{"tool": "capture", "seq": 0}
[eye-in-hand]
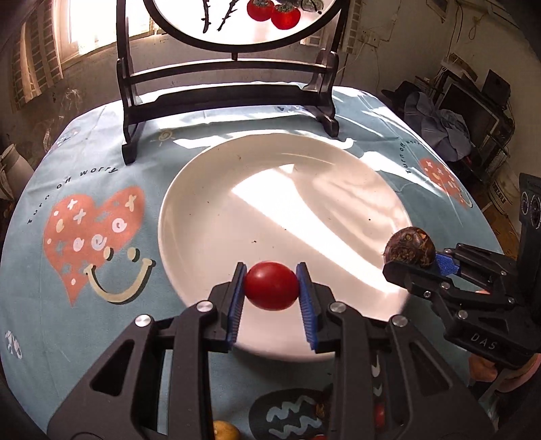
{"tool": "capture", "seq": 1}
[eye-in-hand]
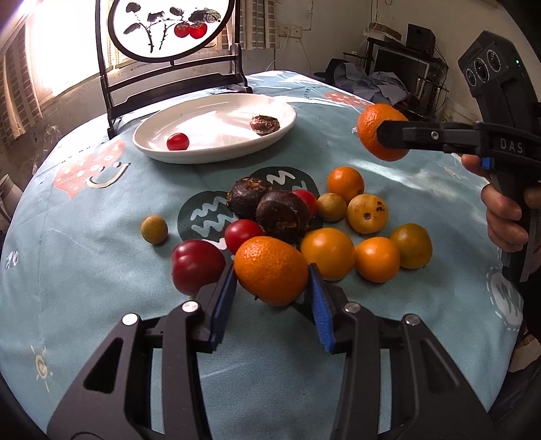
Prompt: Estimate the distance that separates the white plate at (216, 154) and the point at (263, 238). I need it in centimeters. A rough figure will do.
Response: 13 centimeters

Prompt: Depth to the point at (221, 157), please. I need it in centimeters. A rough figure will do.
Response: Looks like 22 centimeters.

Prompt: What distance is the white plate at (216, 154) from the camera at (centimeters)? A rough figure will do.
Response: It's 21 centimeters away.

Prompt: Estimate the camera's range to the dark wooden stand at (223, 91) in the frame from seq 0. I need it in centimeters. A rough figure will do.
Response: Depth: 29 centimeters.

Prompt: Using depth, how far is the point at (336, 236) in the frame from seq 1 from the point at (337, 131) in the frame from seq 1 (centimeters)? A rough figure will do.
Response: About 24 centimeters.

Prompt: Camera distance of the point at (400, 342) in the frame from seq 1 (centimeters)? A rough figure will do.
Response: The camera is 6 centimeters from the point at (400, 342) in the frame from seq 1.

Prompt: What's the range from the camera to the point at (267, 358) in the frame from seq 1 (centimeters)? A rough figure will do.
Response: The depth is 11 centimeters.

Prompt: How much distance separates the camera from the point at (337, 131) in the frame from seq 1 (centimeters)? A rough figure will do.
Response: Maybe 31 centimeters.

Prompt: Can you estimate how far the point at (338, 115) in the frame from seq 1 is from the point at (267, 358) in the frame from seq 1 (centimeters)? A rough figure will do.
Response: Estimated: 40 centimeters.

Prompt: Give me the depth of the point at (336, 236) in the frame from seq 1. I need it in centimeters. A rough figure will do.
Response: 14 centimeters, roughly.

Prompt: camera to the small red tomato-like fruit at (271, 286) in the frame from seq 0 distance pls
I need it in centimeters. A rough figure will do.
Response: The camera is 10 centimeters from the small red tomato-like fruit at (271, 286) in the frame from seq 0.

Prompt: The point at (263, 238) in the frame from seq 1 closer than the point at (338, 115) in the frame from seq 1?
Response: Yes

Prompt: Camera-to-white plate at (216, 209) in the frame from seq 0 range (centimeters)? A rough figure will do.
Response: It's about 21 centimeters away.

